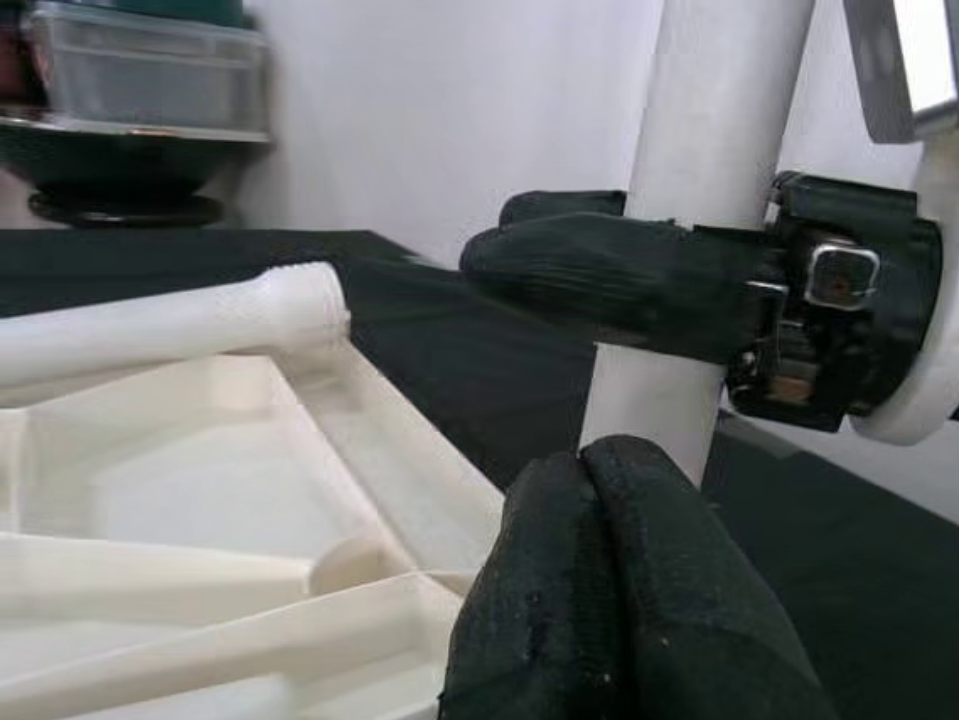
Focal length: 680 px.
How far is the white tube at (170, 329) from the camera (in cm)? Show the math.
True span ≈ 3.3 cm
Edge pixels: (166, 296), (175, 359)
Span in the image = √((175 − 166)² + (359 − 296)²) = 64 px
Distance = focal length × true span ÷ span in the image = 680 × 3.3 ÷ 64 = 35.1 cm
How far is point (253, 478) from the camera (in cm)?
29.3
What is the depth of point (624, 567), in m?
0.067
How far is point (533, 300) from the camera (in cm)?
13.7
